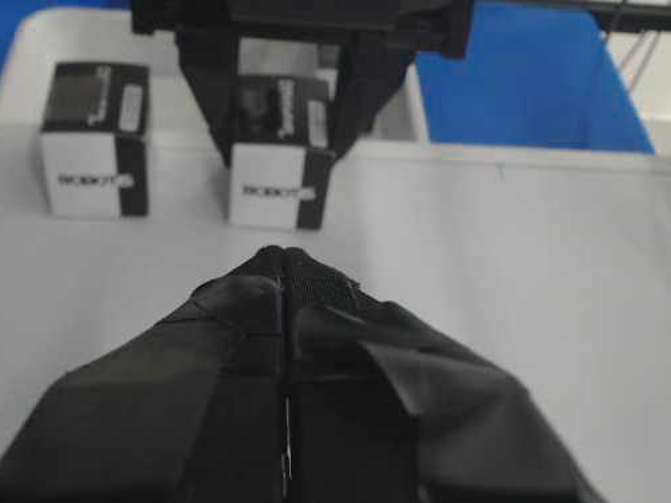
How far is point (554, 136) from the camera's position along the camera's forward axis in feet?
2.073

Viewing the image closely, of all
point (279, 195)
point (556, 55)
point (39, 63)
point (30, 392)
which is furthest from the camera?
point (556, 55)

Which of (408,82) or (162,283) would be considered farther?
(408,82)

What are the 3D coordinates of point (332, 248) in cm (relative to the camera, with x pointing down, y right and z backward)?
(-0.1, -0.1, -43.4)

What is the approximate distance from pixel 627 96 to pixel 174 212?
41.3cm

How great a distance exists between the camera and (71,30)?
61.6 cm

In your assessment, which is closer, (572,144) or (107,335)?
(107,335)

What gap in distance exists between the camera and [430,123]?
0.624 meters

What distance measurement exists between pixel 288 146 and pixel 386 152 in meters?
0.105

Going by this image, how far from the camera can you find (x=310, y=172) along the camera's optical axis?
406mm

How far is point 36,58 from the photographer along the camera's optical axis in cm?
58.8

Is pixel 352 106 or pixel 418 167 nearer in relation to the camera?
pixel 352 106

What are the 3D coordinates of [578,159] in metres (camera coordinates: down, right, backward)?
(-0.054, 0.142, -0.502)

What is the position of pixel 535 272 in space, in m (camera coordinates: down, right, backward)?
(0.011, 0.102, -0.439)

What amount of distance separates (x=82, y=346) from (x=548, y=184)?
0.271 meters

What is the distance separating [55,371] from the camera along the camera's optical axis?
365 millimetres

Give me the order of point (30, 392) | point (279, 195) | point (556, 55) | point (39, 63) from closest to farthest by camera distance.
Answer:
point (30, 392), point (279, 195), point (39, 63), point (556, 55)

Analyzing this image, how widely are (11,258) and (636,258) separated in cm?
31.9

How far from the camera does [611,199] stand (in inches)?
19.05

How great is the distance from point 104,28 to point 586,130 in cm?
36.7

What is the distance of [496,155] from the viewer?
496 mm

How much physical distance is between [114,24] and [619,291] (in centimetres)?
40.4

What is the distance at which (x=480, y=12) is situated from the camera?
742 millimetres
